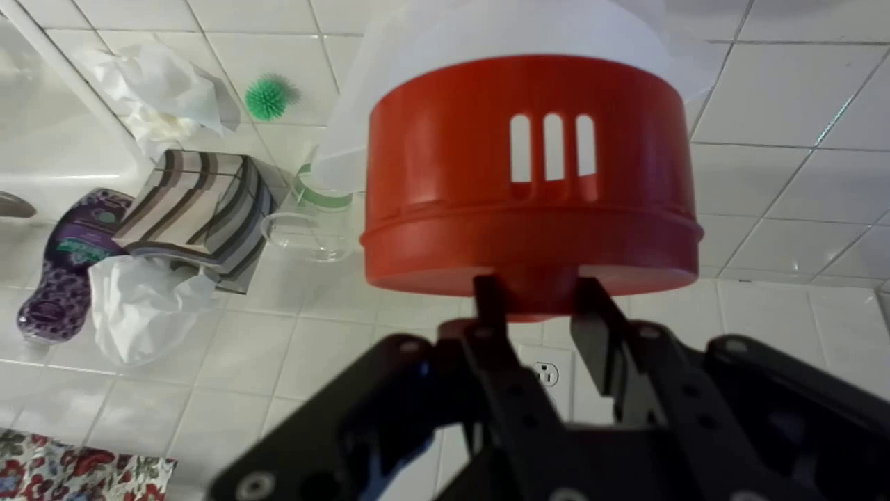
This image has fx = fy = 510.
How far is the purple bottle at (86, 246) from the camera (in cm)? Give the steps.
Physical size ≈ 21.3 cm
Edge pixels: (31, 337), (119, 192)
Size in the image = √((119 - 31)² + (337 - 192)²) = 170 px
Depth = focal length · physical size / size in the image = 510 · 21.3 / 170 = 63.9 cm
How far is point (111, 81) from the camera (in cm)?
47.3
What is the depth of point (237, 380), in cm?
67.6
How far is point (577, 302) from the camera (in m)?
0.159
